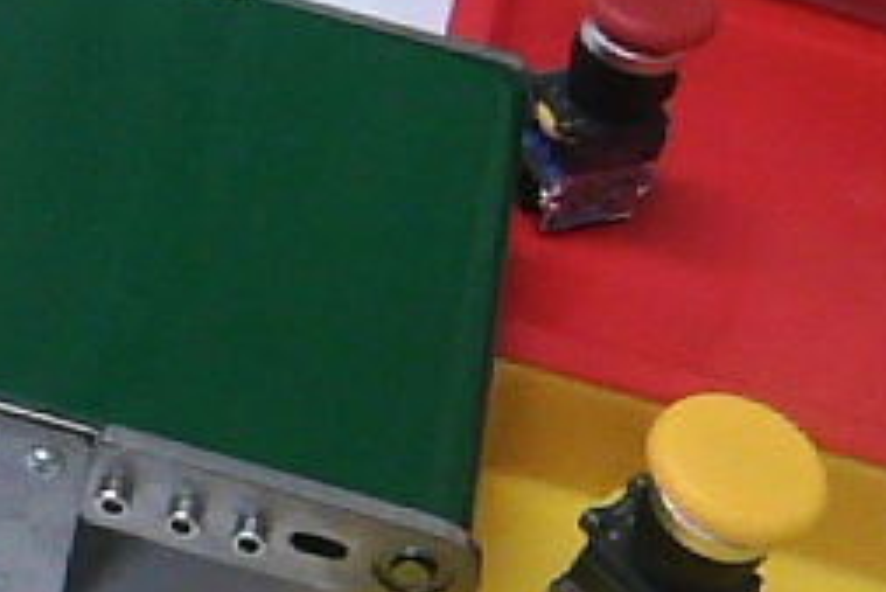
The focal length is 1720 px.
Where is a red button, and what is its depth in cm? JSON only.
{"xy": [653, 5], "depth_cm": 46.0}
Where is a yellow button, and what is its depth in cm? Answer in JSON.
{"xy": [740, 474], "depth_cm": 35.4}
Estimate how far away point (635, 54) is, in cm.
46.1
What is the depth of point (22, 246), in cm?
37.0
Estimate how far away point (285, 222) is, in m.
0.390
